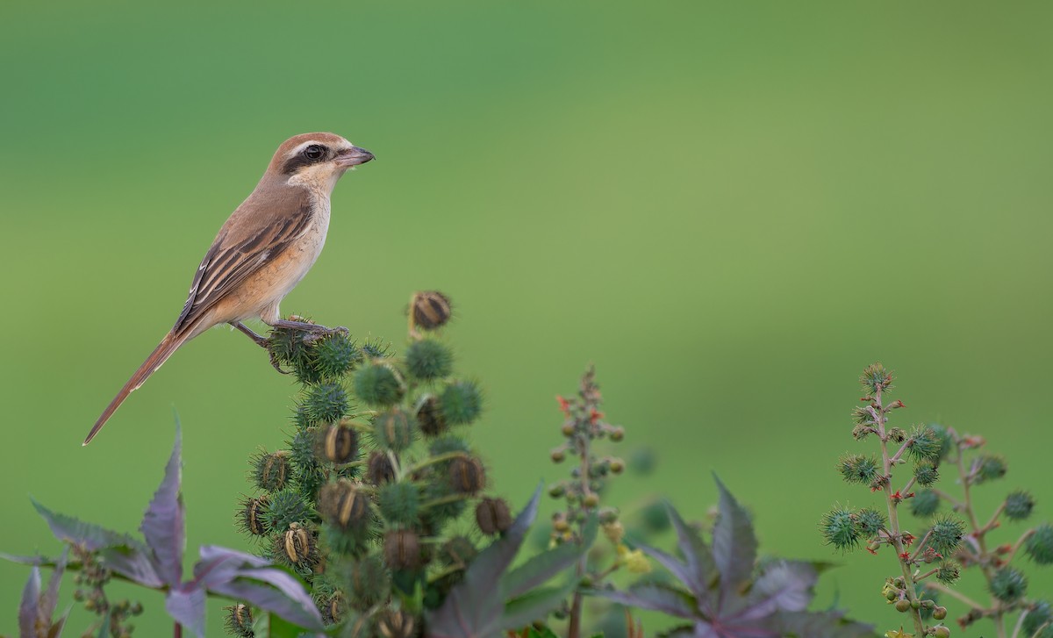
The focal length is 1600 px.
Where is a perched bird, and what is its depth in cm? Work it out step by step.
Position in the image: (259, 251)
Opposite edges: (86, 444), (346, 141)
Apparent size = sqrt((346 - 86)^2 + (444 - 141)^2) = 399 px
Actual size ≈ 17.3 cm
Depth = focal length * actual size / apparent size = 1600 * 17.3 / 399 = 69.4 cm
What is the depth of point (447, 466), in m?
0.386
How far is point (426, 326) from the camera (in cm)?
40.3
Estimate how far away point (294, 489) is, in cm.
43.5
